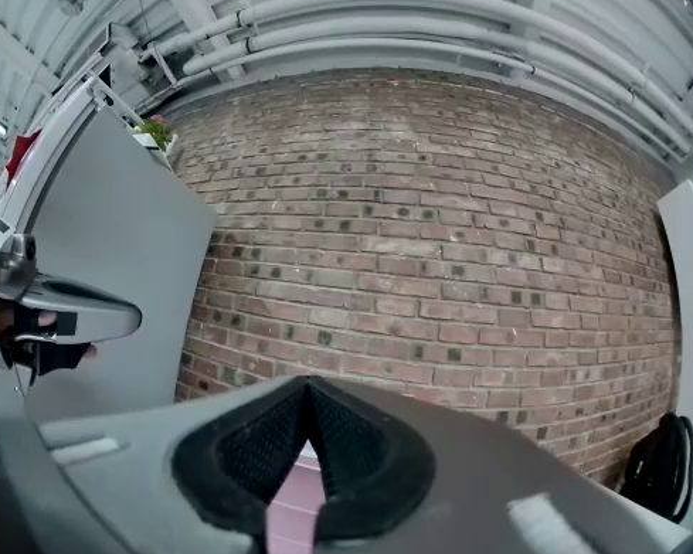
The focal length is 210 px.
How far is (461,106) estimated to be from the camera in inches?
31.12

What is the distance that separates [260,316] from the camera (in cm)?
61.7

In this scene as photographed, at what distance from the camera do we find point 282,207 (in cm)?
70.7

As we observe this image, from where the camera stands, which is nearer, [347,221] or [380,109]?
[347,221]

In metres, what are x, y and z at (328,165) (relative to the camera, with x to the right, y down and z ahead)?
(-0.058, -0.417, 0.740)

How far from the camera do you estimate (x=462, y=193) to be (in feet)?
2.226

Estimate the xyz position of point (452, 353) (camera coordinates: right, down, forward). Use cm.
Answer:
(29.8, 20.9, 56.4)

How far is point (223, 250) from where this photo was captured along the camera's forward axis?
2.239 feet

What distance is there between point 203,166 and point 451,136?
3.622 feet

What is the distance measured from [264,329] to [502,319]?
708mm

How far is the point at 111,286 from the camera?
291 millimetres

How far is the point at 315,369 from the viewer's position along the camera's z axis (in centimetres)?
57.3

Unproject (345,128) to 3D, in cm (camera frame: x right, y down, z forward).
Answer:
(1.3, -61.6, 78.6)

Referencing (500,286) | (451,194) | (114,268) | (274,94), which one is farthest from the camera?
(274,94)

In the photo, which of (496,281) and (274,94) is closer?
(496,281)

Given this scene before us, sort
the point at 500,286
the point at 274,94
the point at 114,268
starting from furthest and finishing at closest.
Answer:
the point at 274,94 → the point at 500,286 → the point at 114,268

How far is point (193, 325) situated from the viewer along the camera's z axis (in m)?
0.619

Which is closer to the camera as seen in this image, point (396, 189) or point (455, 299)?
point (455, 299)

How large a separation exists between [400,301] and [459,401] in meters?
0.330

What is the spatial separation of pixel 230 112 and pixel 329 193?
34.63 inches

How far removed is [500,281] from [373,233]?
1.373 feet

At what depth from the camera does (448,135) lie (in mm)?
747

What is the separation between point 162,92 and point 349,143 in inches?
57.44
